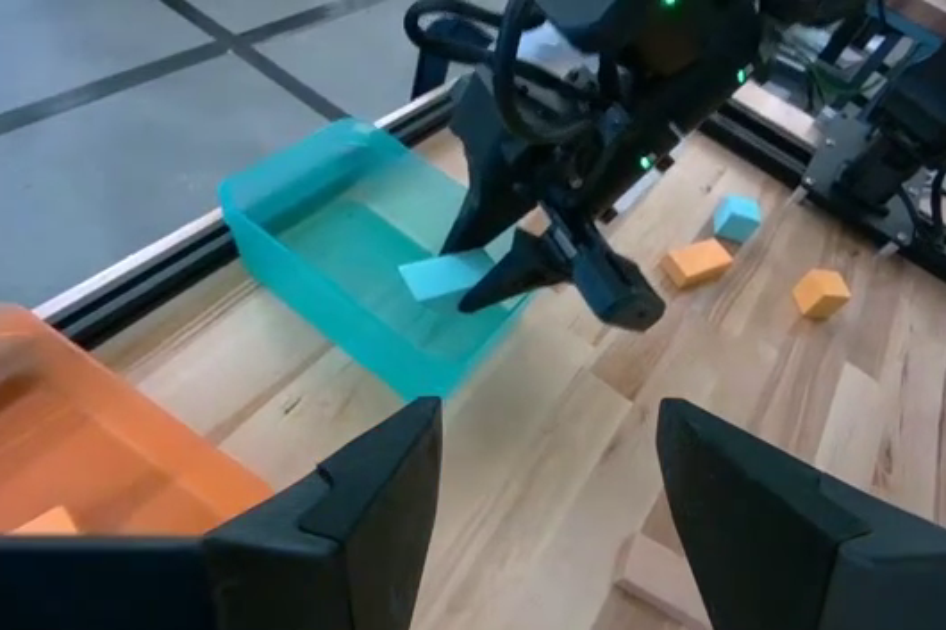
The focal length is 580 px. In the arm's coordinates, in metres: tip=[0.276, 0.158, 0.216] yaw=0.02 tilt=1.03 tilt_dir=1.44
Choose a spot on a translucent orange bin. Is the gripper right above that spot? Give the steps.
Translucent orange bin: at (52, 439)
Spot straight below the gripper: below the image
Offset right in the image ≈ -0.196 m
Offset up in the image ≈ 0.085 m
Image right, in the arm's axes = (cos(yaw), sin(yaw)) = (cos(0.02), sin(0.02)) = (1.000, 0.020)
Image up, in the arm's axes = (-sin(yaw), cos(yaw)) = (-0.020, 1.000)
Move = offset right × image right + offset up × image up = -0.196 × (1.000, 0.020) + 0.085 × (-0.020, 1.000) = (-0.198, 0.081) m
New position = tip + move = (0.276, 0.158) + (-0.198, 0.081) = (0.078, 0.239) m
Length of the move = √((-0.198)² + 0.081²) = 0.214 m
Lined up (within 0.02 m)? 0.214 ≥ 0.02, so no
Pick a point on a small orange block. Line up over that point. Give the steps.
Small orange block: at (695, 265)
Spot straight below the gripper: below the image
Offset right in the image ≈ 0.205 m
Offset up in the image ≈ 0.288 m
Image right, in the arm's axes = (cos(yaw), sin(yaw)) = (cos(0.02), sin(0.02)) = (1.000, 0.020)
Image up, in the arm's axes = (-sin(yaw), cos(yaw)) = (-0.020, 1.000)
Move = offset right × image right + offset up × image up = 0.205 × (1.000, 0.020) + 0.288 × (-0.020, 1.000) = (0.199, 0.292) m
New position = tip + move = (0.276, 0.158) + (0.199, 0.292) = (0.475, 0.450) m
Length of the move = √(0.199² + 0.292²) = 0.353 m
Lined up to begin with (within 0.02 m)? 0.353 ≥ 0.02, so no
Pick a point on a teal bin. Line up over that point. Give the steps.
Teal bin: at (338, 211)
Spot straight below the gripper: below the image
Offset right in the image ≈ -0.086 m
Offset up in the image ≈ 0.284 m
Image right, in the arm's axes = (cos(yaw), sin(yaw)) = (cos(0.02), sin(0.02)) = (1.000, 0.020)
Image up, in the arm's axes = (-sin(yaw), cos(yaw)) = (-0.020, 1.000)
Move = offset right × image right + offset up × image up = -0.086 × (1.000, 0.020) + 0.284 × (-0.020, 1.000) = (-0.092, 0.282) m
New position = tip + move = (0.276, 0.158) + (-0.092, 0.282) = (0.184, 0.440) m
Length of the move = √((-0.092)² + 0.282²) = 0.297 m
Lined up to begin with (within 0.02 m)? 0.297 ≥ 0.02, so no
